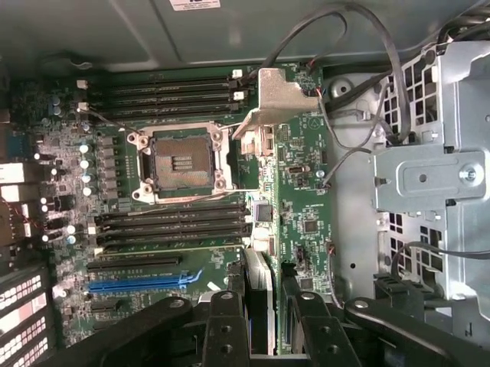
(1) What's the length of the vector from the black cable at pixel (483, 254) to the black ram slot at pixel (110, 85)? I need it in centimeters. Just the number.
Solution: 33.6
